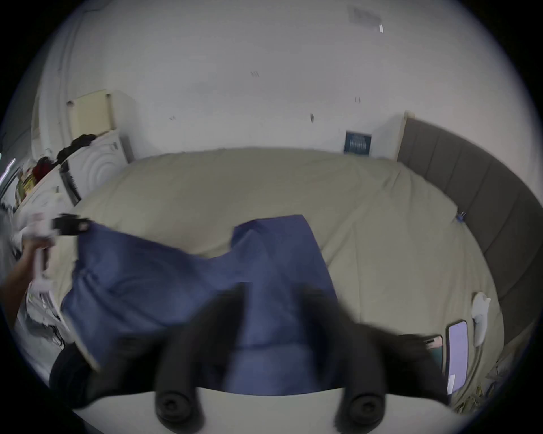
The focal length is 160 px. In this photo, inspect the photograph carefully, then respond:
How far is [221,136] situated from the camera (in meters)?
0.98

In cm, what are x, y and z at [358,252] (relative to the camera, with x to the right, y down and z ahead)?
(17.7, 7.1, 29.2)

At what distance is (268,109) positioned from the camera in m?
0.84

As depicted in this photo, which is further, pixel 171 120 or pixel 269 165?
pixel 171 120

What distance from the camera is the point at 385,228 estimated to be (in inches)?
13.20

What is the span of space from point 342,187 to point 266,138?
2.214 feet

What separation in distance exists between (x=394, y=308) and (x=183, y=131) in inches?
55.42

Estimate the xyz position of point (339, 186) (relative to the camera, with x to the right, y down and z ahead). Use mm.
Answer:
(226, -103, 499)

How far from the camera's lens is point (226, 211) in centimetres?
40.8

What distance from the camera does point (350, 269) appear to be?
0.26 m

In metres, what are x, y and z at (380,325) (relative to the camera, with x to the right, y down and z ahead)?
(0.174, 0.174, 0.178)

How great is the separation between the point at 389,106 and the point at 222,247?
1187mm

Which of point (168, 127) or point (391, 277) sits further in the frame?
point (168, 127)

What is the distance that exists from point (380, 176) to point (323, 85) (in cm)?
62.8

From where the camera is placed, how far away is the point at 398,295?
0.686 ft

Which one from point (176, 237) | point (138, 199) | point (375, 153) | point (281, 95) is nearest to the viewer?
point (176, 237)

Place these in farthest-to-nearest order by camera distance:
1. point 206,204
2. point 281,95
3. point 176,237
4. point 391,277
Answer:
1. point 281,95
2. point 206,204
3. point 176,237
4. point 391,277

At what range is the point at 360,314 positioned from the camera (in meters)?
0.20

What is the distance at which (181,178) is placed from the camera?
60.0 centimetres

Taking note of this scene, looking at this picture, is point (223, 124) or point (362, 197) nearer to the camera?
point (362, 197)

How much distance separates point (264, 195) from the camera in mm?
462

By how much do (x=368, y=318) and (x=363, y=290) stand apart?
52mm

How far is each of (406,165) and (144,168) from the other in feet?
5.17
